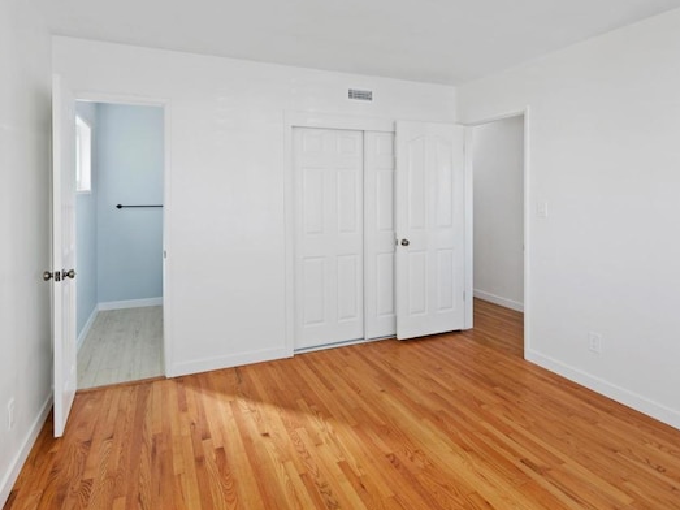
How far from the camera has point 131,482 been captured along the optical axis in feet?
6.93

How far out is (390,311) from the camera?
4.33 meters

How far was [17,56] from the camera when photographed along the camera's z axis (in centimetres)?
226

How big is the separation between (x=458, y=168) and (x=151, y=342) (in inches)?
134

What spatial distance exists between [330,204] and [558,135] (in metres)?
1.90

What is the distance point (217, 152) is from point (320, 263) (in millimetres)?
1290

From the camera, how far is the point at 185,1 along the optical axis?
251cm

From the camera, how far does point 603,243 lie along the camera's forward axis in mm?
3074

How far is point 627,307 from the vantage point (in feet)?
9.67

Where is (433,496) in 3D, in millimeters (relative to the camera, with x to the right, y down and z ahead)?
(423, 1091, 2018)

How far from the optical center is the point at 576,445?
2.43 meters

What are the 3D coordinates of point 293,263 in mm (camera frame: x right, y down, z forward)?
(-403, 72, 3817)

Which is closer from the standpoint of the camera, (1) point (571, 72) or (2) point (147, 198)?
(1) point (571, 72)

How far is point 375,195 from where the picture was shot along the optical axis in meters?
4.14

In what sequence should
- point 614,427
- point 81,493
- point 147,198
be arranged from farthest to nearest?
point 147,198, point 614,427, point 81,493

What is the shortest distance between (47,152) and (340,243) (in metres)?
2.30

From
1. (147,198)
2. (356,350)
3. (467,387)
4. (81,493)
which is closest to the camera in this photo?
(81,493)

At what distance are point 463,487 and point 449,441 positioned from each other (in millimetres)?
393

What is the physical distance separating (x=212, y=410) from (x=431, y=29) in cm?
286

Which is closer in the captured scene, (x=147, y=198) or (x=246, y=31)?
(x=246, y=31)

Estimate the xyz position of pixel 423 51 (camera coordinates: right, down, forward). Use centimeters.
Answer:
(63, -154, 334)

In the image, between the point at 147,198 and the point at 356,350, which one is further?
the point at 147,198

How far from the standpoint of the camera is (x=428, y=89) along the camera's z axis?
4281 mm
